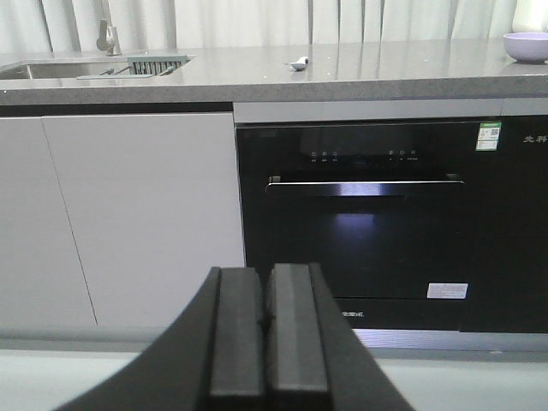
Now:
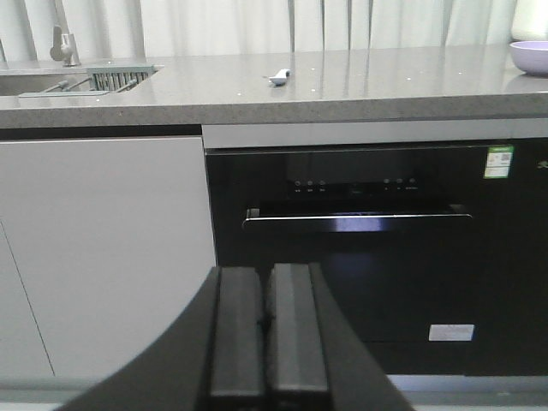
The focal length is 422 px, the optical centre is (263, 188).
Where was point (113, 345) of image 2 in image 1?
[150, 297]
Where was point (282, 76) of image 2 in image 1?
[302, 62]
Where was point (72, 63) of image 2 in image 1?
[114, 53]
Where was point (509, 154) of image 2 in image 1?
[497, 129]
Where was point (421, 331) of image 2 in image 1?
[420, 289]
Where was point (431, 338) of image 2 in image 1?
[429, 296]
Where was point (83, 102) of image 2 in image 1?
[133, 82]
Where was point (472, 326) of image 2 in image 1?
[466, 285]
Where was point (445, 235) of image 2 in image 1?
[442, 202]
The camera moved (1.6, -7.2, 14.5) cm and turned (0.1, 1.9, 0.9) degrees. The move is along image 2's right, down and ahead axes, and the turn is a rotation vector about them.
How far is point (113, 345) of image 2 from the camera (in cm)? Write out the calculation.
In image 1: (150, 297)
Lens distortion: small
With the camera's turn undone = (150, 297) rotated by (-0.1, -1.9, -0.9) degrees = (137, 301)
Disparity in y = 301 - 345 = -44 px
Pixels from centre = 301 - 188 = 113 px
Depth = (focal length · move down - pixels from centre · move ahead) / disparity = (422 · (-7.2) - 113 · 14.5) / (-44) = (-3038.4 - 1638.5) / (-44) = -4676.9 / (-44) = 106.3 cm
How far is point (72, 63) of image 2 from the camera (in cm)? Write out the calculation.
In image 1: (114, 53)
Lens distortion: small
With the camera's turn undone = (114, 53) rotated by (-0.1, -1.9, -0.9) degrees = (96, 55)
Disparity in x = 96 - 72 = 24 px
Pixels from centre = 96 - 263 = -167 px
Depth = (focal length · move right - pixels from centre · move ahead) / disparity = (422 · 1.6 - (-167) · 14.5) / 24 = (675.2 - (-2421.5)) / 24 = 3096.7 / 24 = 129.0 cm
